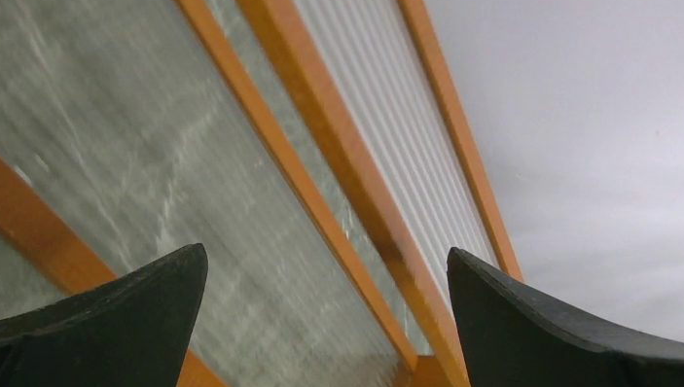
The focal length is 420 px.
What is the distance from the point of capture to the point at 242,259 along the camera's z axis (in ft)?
1.00

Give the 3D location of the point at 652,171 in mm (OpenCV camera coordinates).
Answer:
(362, -26, 486)

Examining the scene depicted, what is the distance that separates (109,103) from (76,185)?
53mm

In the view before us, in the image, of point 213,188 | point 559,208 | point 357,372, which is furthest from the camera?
point 559,208

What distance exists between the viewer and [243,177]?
319mm

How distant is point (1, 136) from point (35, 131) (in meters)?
0.01

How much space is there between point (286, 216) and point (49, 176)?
0.584 ft

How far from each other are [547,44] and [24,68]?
47.1 centimetres

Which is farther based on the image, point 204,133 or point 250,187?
point 250,187

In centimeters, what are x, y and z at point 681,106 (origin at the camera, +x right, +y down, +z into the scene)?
(36.0, -9.2, 44.3)

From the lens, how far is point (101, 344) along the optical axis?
0.274ft

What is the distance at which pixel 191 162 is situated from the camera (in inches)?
11.07

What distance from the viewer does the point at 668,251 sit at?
0.53 m

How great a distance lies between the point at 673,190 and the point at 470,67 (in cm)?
27.8

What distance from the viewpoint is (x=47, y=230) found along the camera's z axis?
202mm

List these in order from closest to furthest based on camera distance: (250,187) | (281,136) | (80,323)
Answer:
1. (80,323)
2. (250,187)
3. (281,136)

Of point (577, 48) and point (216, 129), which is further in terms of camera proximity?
point (577, 48)

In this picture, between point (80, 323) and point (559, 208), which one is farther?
point (559, 208)

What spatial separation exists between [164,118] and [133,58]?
0.04 metres

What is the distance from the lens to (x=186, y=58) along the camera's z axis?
29.4 centimetres

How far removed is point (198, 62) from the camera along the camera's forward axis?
0.30m

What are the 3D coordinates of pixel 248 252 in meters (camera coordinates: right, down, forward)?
(-0.069, 0.044, 0.310)

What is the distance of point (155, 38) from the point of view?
0.903ft
